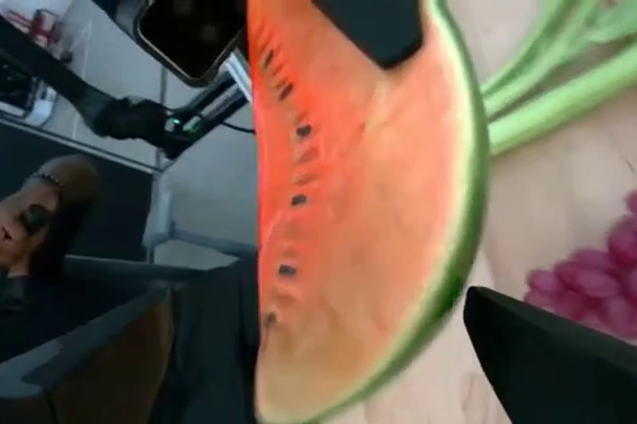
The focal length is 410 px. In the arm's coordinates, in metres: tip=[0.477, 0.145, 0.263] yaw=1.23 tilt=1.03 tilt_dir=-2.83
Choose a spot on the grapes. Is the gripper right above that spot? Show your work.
Grapes: at (633, 254)
Spot straight below the gripper: (326, 300)
Gap right in the picture ≈ 0.052 m
Gap up in the picture ≈ 0.053 m
Picture right, in the arm's axes = (cos(yaw), sin(yaw)) = (cos(1.23), sin(1.23)) = (0.334, 0.942)
Picture up, in the arm's axes = (-sin(yaw), cos(yaw)) = (-0.942, 0.334)
Move = gap right * picture right + gap up * picture up = 0.052 * (0.334, 0.942) + 0.053 * (-0.942, 0.334) = (-0.033, 0.067) m
New position = tip + move = (0.477, 0.145) + (-0.033, 0.067) = (0.444, 0.212) m
Distance to move = sqrt((-0.033)^2 + 0.067^2) = 0.075 m
Lined up (within 0.02 m)? 0.075 >= 0.02, so no
